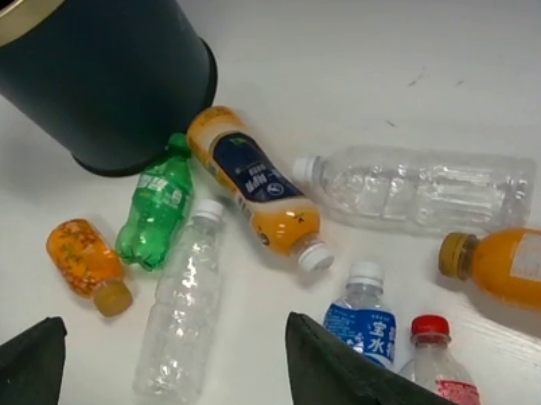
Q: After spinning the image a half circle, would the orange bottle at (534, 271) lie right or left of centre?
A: left
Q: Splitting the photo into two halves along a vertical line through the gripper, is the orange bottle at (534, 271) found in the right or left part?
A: right
